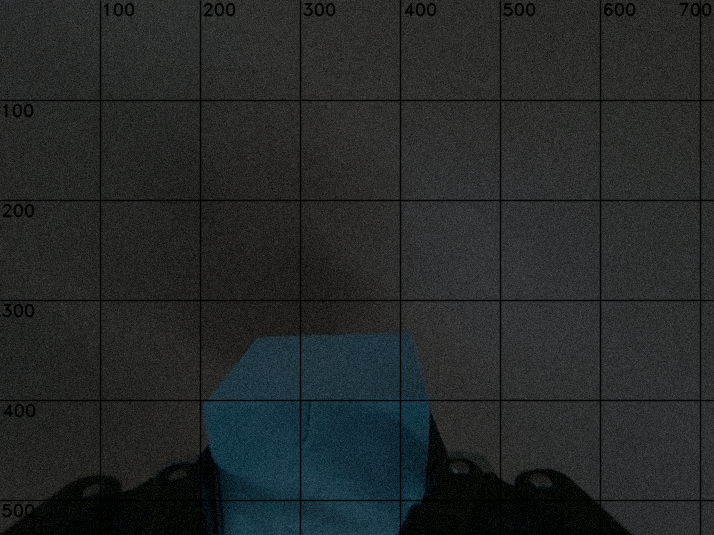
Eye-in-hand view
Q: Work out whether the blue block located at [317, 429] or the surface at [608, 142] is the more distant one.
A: The surface at [608, 142], I'd say.
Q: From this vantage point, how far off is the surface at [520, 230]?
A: The camera is 23.6 cm from the surface at [520, 230].
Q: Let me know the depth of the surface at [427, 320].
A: About 24.6 cm.
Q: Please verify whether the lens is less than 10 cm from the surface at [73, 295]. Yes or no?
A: No
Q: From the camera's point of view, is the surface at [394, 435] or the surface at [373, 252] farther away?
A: Farther: the surface at [373, 252]
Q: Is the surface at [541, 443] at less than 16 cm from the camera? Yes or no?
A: No
